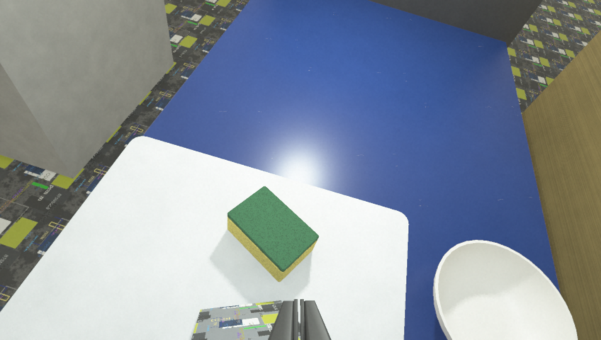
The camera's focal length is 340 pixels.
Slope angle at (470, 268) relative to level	44 deg
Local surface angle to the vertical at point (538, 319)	39 deg
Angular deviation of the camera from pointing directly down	38 deg
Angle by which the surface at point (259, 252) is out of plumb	1 deg
